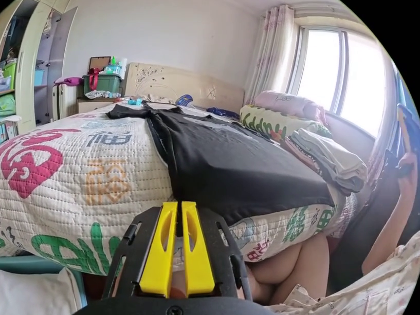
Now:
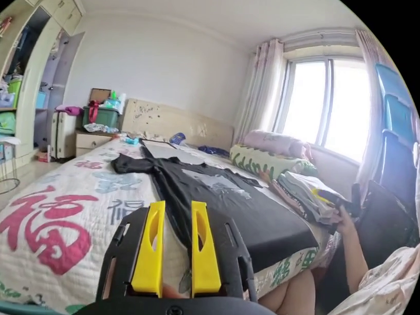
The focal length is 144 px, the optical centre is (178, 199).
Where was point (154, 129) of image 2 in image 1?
[159, 92]
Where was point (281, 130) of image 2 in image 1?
[295, 93]
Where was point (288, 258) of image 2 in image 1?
[303, 208]
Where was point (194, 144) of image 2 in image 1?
[202, 106]
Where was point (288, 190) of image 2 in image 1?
[302, 147]
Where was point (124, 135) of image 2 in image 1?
[126, 99]
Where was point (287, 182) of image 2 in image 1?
[300, 139]
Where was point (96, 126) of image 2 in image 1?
[98, 93]
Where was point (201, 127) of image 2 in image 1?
[209, 89]
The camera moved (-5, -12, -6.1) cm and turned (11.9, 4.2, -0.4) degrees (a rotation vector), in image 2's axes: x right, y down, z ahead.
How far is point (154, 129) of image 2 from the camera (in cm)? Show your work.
In image 1: (159, 92)
Lens distortion: too large to triangulate
Estimated depth ~ 276.2 cm
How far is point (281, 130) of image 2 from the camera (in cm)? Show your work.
In image 1: (295, 93)
Lens distortion: too large to triangulate
Estimated depth ~ 231.9 cm
